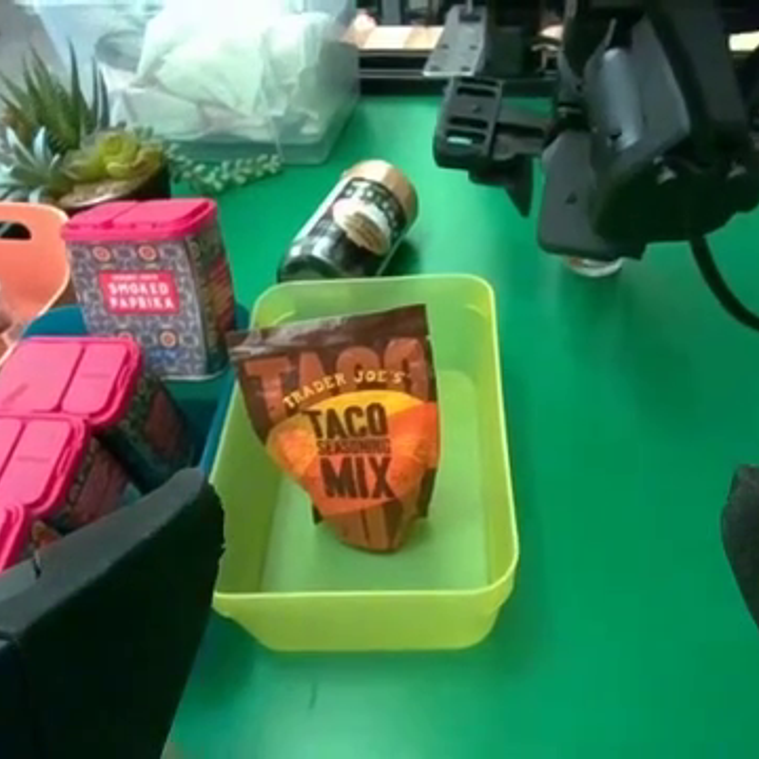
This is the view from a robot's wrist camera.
<question>In terms of the image's left and right, which way does the lime-green tray located at <321, 597> go to reach the blue tray located at <203, 397>?
[A] left
[B] right</question>
<answer>A</answer>
<question>If the robot picked up the lime-green tray located at <321, 597>, which way would it have to carry it in the image to reach the brown packet, down or up?
[A] up
[B] down</question>
<answer>A</answer>
<question>Would the gripper, opening to 9 centimeters, be too small for the brown packet?
[A] No
[B] Yes</question>
<answer>A</answer>
<question>In this image, would the blue tray located at <203, 397> be right or left of the brown packet?
[A] right
[B] left</question>
<answer>B</answer>
<question>In this photo, which way must the lime-green tray located at <321, 597> travel vertically to reach the blue tray located at <203, 397>: up or down?
[A] up
[B] down</question>
<answer>A</answer>
